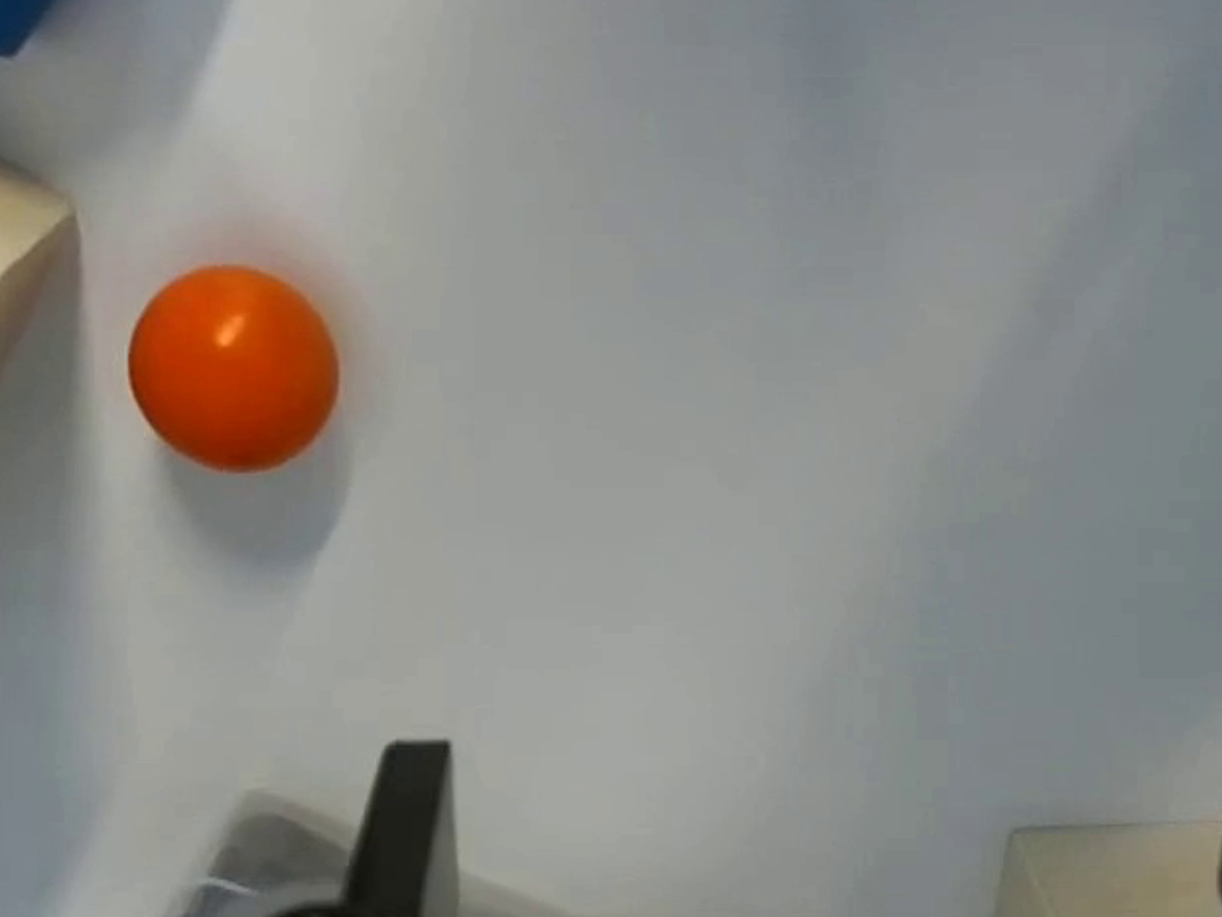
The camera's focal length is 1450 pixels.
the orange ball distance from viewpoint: 0.357 metres
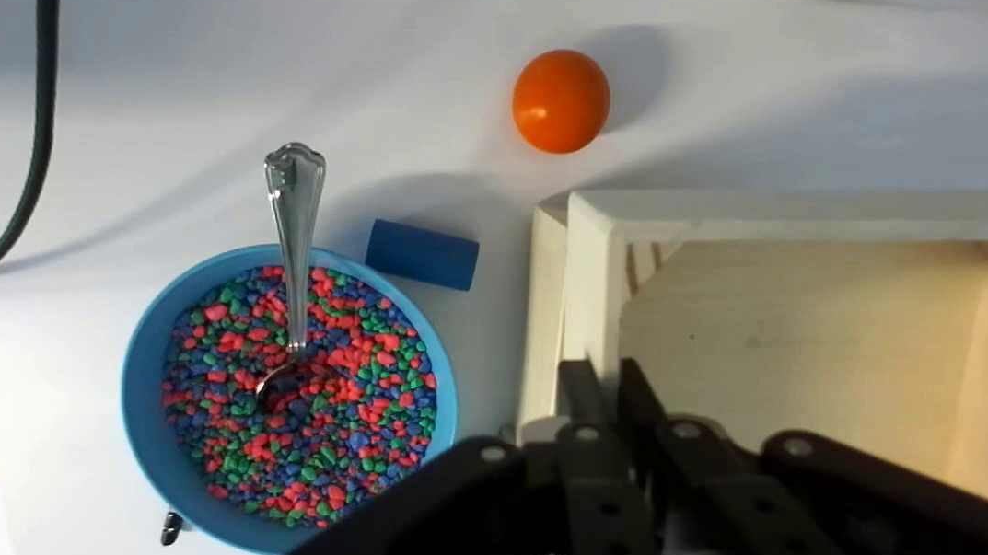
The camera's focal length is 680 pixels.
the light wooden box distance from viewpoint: 0.217 metres
